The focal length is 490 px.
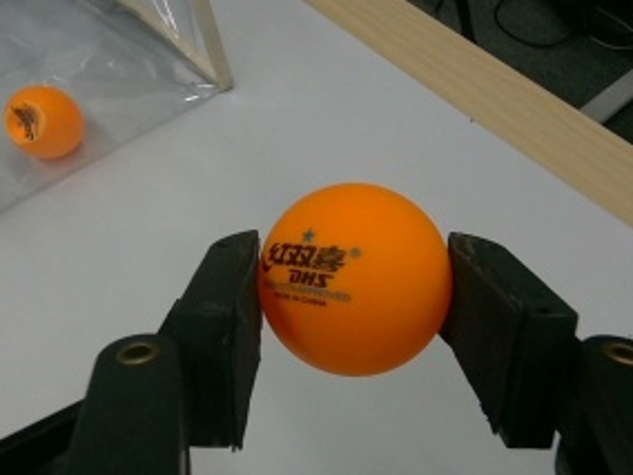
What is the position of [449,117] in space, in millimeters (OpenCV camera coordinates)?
(90, -82, 330)

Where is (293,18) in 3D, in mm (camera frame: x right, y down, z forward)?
(-18, -169, 374)

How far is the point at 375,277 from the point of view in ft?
0.271

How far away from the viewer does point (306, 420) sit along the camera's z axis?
8.59 inches

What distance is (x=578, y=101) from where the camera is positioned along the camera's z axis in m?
1.306

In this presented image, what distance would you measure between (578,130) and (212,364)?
1.221ft

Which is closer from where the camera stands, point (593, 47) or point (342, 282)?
point (342, 282)

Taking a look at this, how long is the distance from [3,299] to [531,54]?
150.3 cm

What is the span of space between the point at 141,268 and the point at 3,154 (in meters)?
0.119

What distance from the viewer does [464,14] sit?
146.2 centimetres

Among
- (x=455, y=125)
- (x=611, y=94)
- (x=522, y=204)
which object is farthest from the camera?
(x=611, y=94)

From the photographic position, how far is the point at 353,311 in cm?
8.2

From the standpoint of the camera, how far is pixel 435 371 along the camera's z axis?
23.5 centimetres

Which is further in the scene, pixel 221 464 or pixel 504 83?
pixel 504 83

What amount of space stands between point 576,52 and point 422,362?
4.916 feet

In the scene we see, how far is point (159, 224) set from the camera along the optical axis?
0.878 feet

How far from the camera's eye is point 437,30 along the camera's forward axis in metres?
0.415

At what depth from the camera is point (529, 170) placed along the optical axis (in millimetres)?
309

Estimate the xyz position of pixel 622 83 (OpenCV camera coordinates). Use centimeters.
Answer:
(83.2, -41.8, 131.4)

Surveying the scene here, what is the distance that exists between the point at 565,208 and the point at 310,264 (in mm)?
260

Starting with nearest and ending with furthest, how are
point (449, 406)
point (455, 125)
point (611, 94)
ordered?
point (449, 406), point (455, 125), point (611, 94)

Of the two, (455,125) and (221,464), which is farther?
(455,125)

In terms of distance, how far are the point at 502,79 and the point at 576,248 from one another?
0.170 meters
